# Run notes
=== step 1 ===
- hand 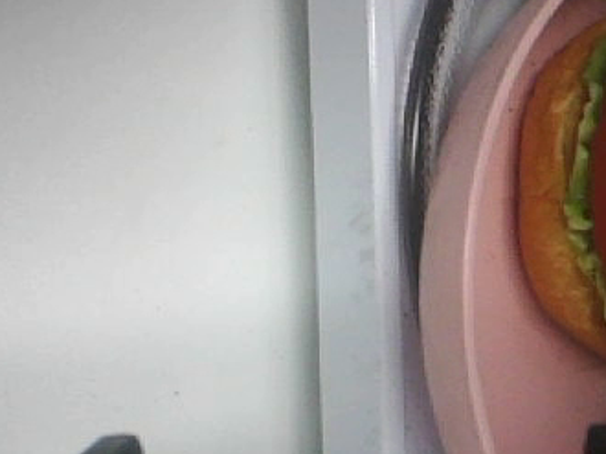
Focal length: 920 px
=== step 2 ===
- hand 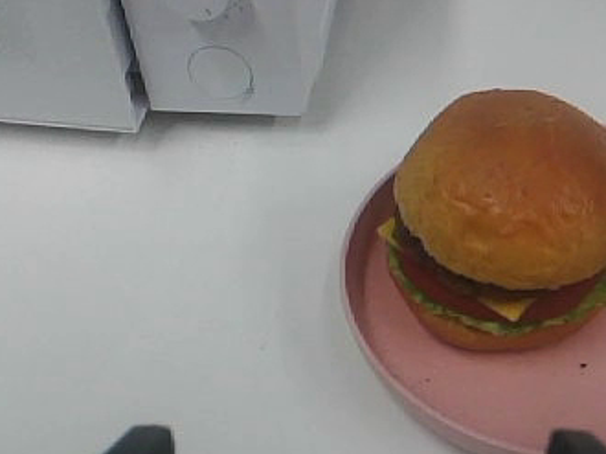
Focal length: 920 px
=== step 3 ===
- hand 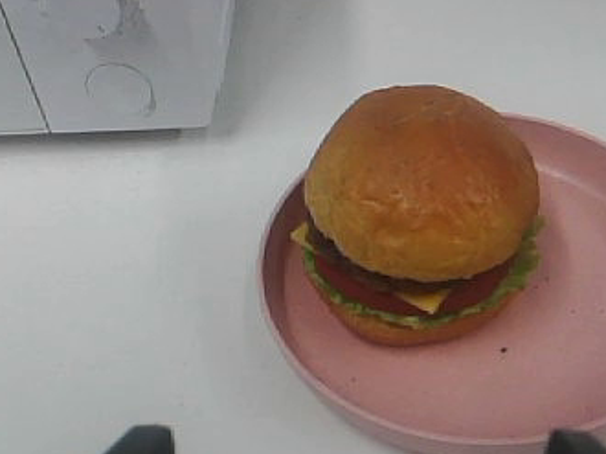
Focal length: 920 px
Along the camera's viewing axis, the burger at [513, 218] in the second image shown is 35.3 centimeters out.
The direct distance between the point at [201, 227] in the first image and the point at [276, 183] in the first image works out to 2.7 centimeters.
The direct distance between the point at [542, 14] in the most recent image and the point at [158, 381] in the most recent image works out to 33.9 centimeters.
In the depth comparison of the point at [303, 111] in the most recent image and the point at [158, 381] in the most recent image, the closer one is the point at [158, 381] in the most recent image.
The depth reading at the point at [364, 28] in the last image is 58.7 centimeters.
